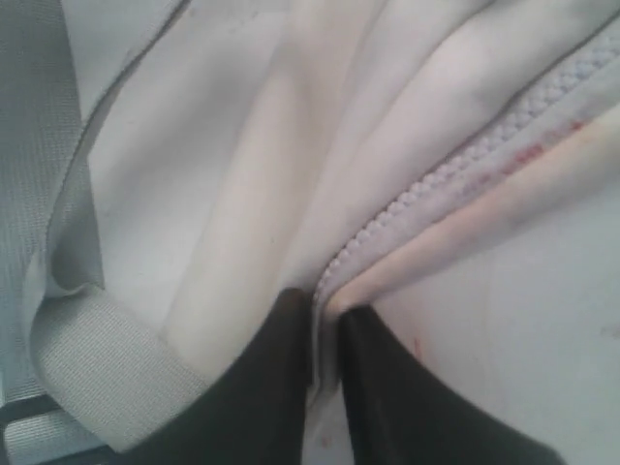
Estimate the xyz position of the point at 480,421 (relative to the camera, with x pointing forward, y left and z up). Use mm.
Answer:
(65, -23, -28)

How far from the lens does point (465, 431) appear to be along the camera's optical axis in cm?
6.2

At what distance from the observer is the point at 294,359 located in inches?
3.60

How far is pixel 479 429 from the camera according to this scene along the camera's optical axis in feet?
0.206

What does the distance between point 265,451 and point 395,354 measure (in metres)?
0.034

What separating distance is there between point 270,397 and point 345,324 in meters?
0.031

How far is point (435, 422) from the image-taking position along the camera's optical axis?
0.213 feet

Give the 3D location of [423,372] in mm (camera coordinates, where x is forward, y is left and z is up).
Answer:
(80, -19, -27)

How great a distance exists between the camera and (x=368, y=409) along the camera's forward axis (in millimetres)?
71

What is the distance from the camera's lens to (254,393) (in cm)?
7.5

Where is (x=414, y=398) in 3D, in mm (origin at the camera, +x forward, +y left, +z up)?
(72, -16, -28)

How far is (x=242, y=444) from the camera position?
0.201ft

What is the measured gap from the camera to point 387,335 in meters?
0.093

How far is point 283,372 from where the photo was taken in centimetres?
8.2

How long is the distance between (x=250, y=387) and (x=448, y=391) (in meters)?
0.031

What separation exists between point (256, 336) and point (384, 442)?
0.131ft

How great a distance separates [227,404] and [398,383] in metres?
0.027
